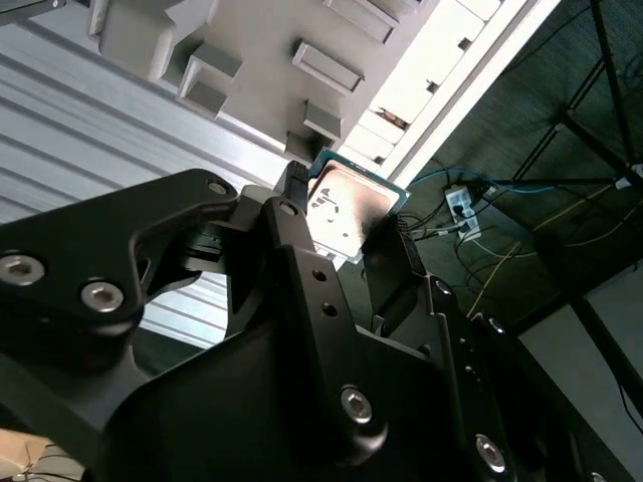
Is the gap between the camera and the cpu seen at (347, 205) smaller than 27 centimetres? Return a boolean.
True
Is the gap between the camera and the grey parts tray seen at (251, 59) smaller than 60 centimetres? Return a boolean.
True
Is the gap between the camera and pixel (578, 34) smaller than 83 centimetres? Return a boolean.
False
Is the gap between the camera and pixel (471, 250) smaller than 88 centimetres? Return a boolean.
False
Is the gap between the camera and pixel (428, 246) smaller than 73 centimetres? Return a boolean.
False
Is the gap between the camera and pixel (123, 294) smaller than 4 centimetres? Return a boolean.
False
